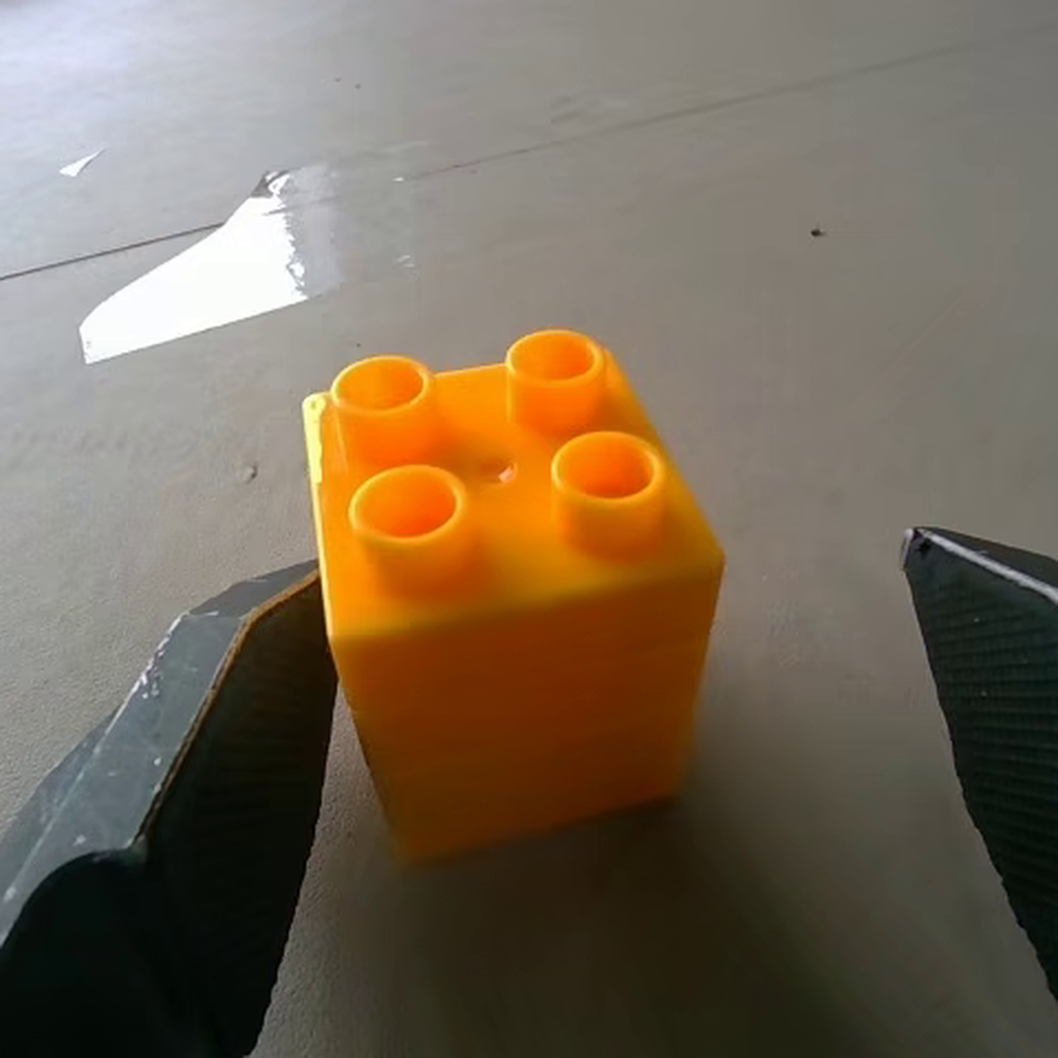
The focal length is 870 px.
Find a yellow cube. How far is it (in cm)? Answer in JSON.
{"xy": [508, 600], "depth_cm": 7.1}
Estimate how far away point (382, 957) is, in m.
0.09
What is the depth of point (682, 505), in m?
0.08
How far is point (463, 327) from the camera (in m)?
0.17
